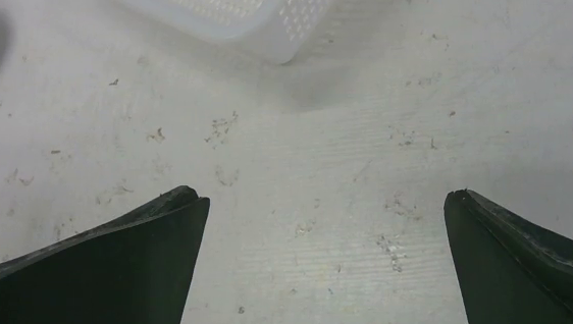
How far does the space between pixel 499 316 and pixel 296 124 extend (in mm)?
291

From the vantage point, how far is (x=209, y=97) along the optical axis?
16.84 inches

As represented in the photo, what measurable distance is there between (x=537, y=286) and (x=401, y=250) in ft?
0.78

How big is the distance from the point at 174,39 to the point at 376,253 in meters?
0.31

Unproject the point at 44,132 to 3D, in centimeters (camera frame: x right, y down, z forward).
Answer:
(-25.6, -3.2, 49.6)

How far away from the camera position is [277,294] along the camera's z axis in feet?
1.11

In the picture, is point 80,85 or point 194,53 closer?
point 194,53

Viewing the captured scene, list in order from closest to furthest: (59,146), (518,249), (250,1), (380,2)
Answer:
(518,249), (380,2), (250,1), (59,146)

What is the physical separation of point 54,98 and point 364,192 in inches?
14.63

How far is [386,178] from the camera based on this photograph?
33.4cm

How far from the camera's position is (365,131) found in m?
0.35

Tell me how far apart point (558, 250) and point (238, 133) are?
1.094 ft

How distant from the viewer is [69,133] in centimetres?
48.2

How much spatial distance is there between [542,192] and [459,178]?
0.185 feet

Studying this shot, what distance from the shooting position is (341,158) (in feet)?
1.16

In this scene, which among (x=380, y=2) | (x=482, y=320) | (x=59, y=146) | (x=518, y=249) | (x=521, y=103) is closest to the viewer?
(x=518, y=249)

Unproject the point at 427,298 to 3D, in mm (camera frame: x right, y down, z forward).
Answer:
(96, 92, 295)

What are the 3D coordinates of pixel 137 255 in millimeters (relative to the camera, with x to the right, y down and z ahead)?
(-33, 21, 104)

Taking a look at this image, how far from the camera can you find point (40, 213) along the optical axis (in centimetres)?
45.8

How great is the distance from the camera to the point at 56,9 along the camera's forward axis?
56.9 cm

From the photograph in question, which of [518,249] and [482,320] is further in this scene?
[482,320]

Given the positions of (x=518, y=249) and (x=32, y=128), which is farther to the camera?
(x=32, y=128)

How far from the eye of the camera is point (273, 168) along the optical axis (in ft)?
1.23
